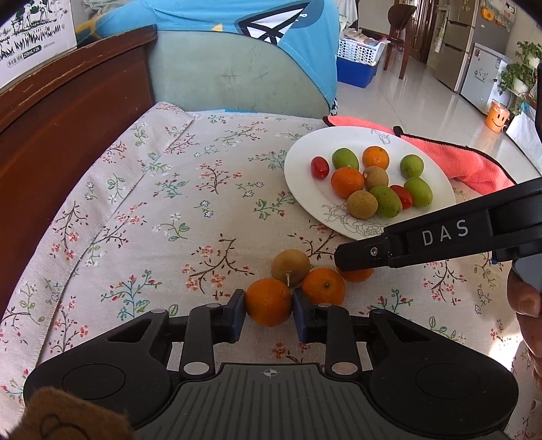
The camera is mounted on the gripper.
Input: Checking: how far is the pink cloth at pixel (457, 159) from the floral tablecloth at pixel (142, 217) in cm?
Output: 41.0
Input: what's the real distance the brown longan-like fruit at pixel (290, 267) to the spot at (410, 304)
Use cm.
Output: 10.7
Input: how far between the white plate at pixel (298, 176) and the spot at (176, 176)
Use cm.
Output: 14.3
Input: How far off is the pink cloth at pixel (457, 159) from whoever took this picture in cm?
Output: 27.7
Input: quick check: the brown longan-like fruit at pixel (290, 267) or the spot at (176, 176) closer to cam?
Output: brown longan-like fruit at pixel (290, 267)
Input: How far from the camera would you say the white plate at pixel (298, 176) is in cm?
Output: 26.8
